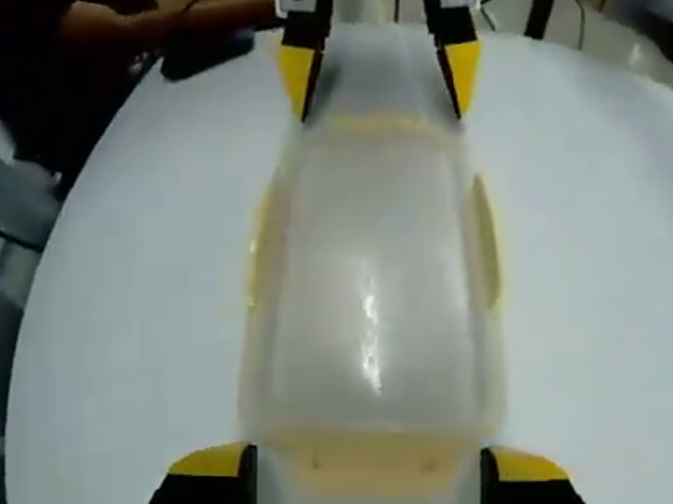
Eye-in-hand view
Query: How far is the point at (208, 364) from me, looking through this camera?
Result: ~14.5 cm.
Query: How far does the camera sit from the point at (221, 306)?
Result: ~16.0 cm.
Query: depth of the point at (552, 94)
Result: ~23.6 cm.
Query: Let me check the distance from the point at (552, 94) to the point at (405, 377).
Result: ~26.8 cm.
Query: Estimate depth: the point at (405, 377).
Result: ~13.4 cm.
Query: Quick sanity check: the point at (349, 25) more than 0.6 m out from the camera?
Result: No.
